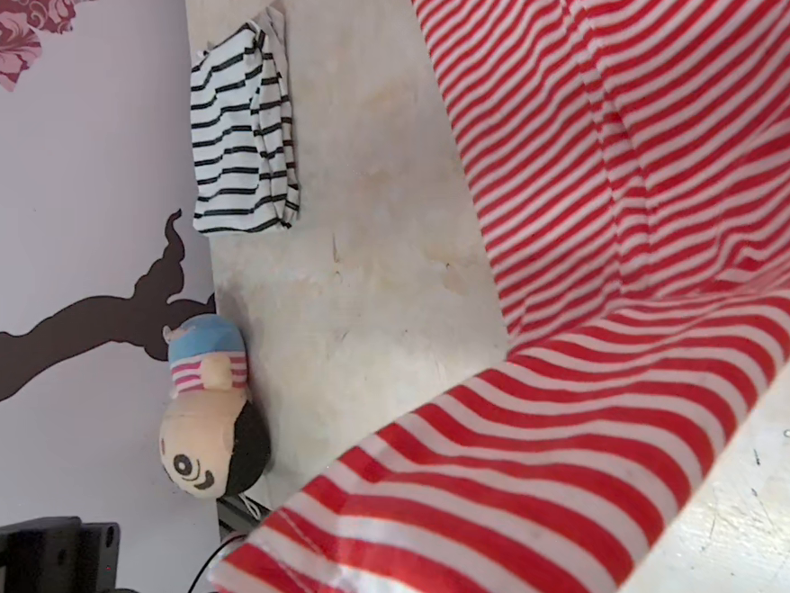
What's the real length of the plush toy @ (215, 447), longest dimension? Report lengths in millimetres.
164 mm.
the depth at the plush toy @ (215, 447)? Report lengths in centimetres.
Maybe 57.3 cm.
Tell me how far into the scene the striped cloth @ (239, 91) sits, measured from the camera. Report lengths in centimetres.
Looks like 53.5 cm.
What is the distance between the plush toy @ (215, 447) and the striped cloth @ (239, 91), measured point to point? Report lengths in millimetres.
Estimated: 307 mm.
